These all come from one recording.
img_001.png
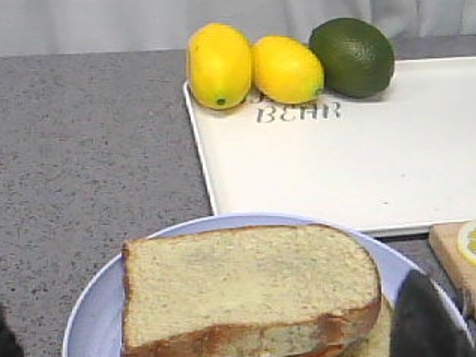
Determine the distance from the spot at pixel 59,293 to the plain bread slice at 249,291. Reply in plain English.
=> Around 15.1 cm, point to point.
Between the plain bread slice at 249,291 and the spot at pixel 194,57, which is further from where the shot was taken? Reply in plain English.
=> It's the spot at pixel 194,57.
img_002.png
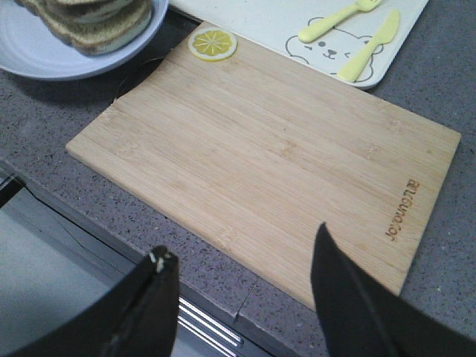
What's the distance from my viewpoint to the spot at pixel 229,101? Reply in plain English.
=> That's 40.1 cm.
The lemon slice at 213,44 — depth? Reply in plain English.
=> 44.3 cm or so.
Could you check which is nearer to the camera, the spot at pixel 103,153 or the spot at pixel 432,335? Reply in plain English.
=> It's the spot at pixel 432,335.
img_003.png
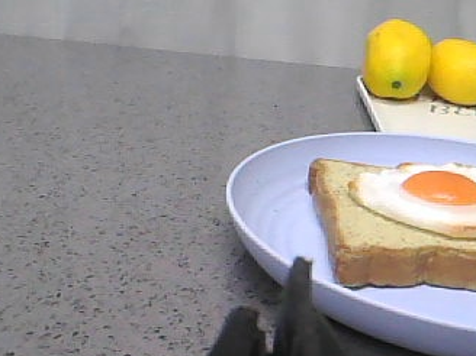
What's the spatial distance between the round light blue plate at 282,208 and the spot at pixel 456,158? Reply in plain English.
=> I get 13.0 cm.
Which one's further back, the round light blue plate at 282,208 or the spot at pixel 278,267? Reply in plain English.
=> The farther one is the round light blue plate at 282,208.
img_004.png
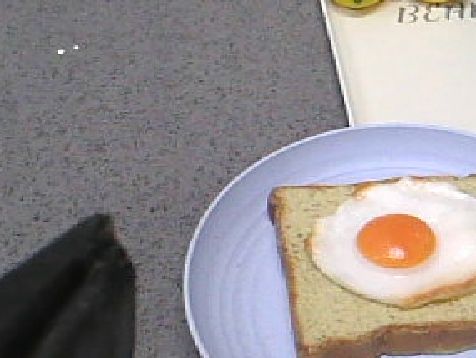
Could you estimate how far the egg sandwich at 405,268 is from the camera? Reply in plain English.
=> The egg sandwich at 405,268 sits about 40.3 cm away.
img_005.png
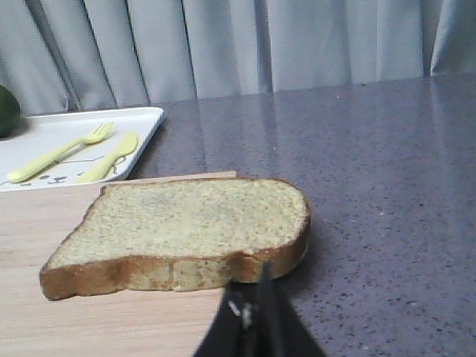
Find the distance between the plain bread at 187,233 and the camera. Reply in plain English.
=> The camera is 29.6 cm from the plain bread at 187,233.
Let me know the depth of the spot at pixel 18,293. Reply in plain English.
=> The depth is 29.0 cm.
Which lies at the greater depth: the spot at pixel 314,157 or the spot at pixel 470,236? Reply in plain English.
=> Farther: the spot at pixel 314,157
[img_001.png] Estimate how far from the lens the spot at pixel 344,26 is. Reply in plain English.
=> Depth: 69.1 cm.
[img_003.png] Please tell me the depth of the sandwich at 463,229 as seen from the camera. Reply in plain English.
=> 31.7 cm or so.
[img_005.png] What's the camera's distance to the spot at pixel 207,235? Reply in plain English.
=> 29.1 cm, roughly.
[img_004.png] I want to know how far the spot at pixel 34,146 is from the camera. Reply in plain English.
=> Around 56.0 cm.
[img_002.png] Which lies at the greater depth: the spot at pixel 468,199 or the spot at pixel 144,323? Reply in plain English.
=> The spot at pixel 468,199 is further away.
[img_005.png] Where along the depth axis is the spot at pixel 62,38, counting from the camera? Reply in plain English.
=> About 73.9 cm.
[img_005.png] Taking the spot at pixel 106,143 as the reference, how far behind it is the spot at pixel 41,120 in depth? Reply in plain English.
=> It's 10.6 cm farther away.
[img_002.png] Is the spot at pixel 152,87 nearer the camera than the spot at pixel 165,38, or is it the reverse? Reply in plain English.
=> The nearer one is the spot at pixel 152,87.
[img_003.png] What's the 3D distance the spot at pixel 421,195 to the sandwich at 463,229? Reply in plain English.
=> Roughly 2.9 cm.
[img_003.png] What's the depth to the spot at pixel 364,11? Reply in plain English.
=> It's 76.0 cm away.
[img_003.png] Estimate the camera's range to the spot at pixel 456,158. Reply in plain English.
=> Around 43.7 cm.
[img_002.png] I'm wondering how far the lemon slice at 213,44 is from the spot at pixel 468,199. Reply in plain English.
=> Close to 32.3 cm.
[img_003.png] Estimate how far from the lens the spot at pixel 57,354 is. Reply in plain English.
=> The depth is 26.3 cm.
